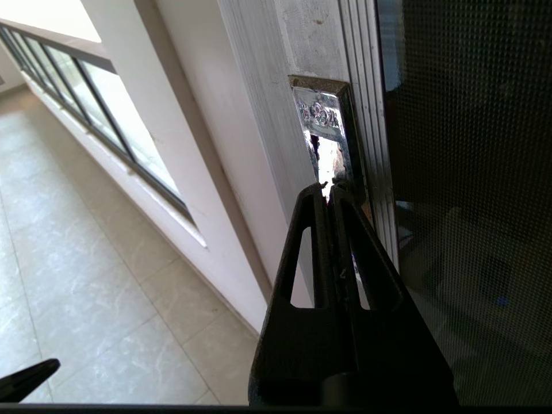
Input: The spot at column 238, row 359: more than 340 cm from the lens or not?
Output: no
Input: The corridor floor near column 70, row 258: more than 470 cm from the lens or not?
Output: no
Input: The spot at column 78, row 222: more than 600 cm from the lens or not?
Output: no
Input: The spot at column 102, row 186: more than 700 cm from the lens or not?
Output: no
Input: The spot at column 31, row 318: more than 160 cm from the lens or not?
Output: yes
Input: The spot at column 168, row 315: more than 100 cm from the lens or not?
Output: yes
